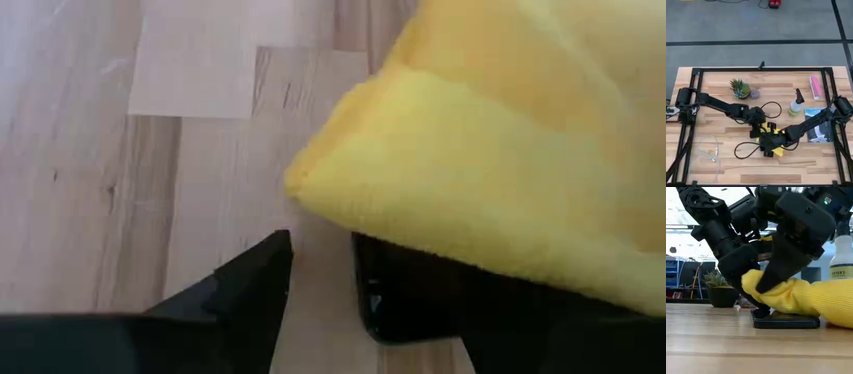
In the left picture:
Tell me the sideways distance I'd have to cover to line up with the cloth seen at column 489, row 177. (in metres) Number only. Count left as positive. -0.025
